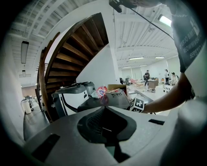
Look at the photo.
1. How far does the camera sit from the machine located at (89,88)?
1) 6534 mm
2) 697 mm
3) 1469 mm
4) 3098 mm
3
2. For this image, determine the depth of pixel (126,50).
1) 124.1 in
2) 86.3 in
2
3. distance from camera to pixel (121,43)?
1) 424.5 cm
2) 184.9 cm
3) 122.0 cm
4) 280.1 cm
2
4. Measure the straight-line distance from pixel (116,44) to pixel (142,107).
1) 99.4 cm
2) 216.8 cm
2
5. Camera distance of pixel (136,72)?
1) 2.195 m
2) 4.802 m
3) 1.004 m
2
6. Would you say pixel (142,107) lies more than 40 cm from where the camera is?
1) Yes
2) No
2
